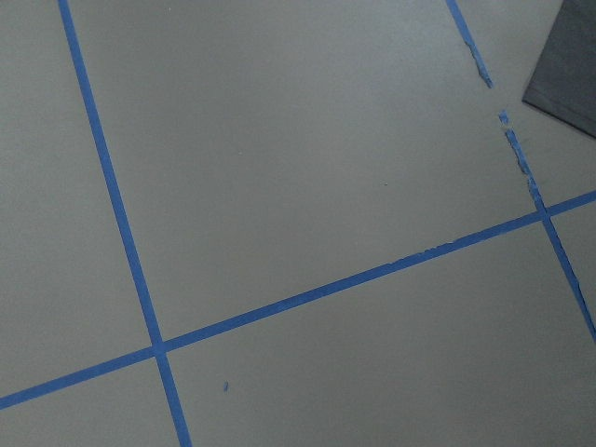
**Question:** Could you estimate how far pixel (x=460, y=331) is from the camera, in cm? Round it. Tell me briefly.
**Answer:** About 42 cm from the camera.

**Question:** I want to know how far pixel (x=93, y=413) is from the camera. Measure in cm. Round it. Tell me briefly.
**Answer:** Estimated at 39 cm.

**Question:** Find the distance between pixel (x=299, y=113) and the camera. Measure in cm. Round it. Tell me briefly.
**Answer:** Approximately 45 cm.

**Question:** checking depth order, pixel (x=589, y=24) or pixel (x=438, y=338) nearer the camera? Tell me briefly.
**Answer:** Going with pixel (x=438, y=338).

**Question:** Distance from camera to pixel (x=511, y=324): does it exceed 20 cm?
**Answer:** yes

